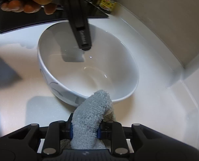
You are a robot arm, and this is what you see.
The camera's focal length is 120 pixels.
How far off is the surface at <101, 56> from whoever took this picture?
241 millimetres
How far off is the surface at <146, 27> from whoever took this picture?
540 millimetres
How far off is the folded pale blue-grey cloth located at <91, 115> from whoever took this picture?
102 millimetres
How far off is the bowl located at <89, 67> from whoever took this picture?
241 millimetres
